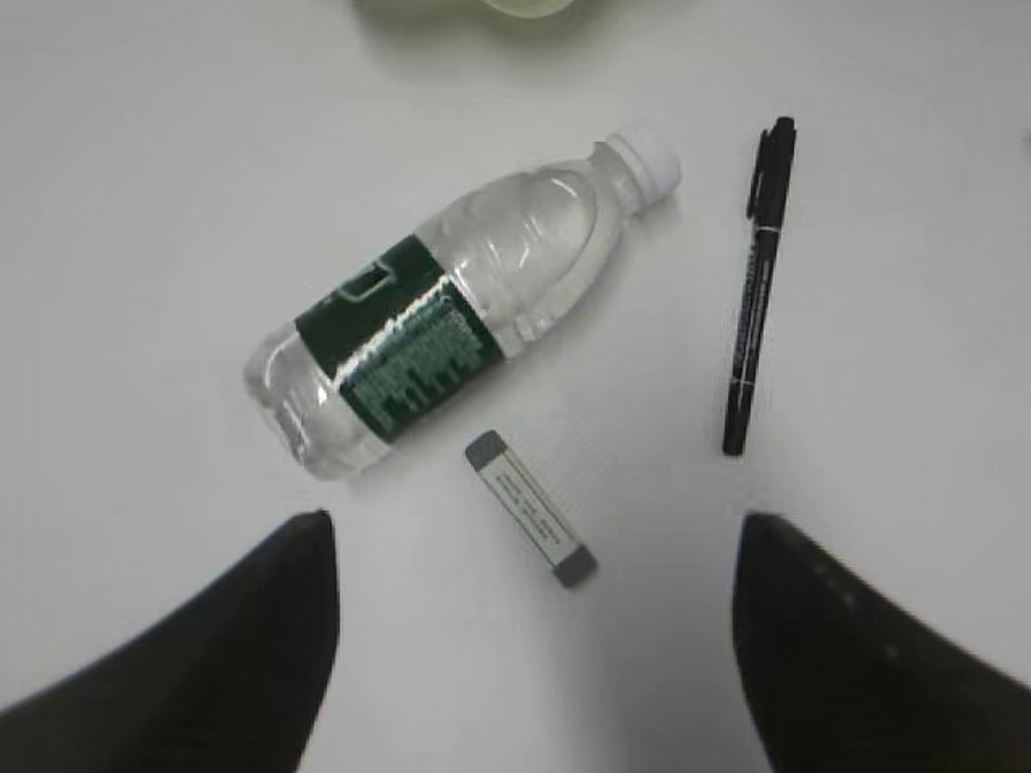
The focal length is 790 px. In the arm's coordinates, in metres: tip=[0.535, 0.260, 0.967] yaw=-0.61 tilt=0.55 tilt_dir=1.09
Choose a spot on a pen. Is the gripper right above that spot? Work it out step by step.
Pen: at (767, 197)
Where the gripper would land: (559, 525)
Offset right in the picture ≈ 0.083 m
Offset up in the picture ≈ 0.130 m
Picture right, in the arm's axes = (cos(yaw), sin(yaw)) = (cos(-0.61), sin(-0.61)) = (0.820, -0.573)
Picture up, in the arm's axes = (-sin(yaw), cos(yaw)) = (0.573, 0.820)
Move = offset right × picture right + offset up × picture up = 0.083 × (0.820, -0.573) + 0.130 × (0.573, 0.820) = (0.143, 0.059) m
New position = tip + move = (0.535, 0.260) + (0.143, 0.059) = (0.678, 0.319) m
Length of the move = √(0.143² + 0.059²) = 0.155 m
Lined up (within 0.02 m)? 0.155 ≥ 0.02, so no
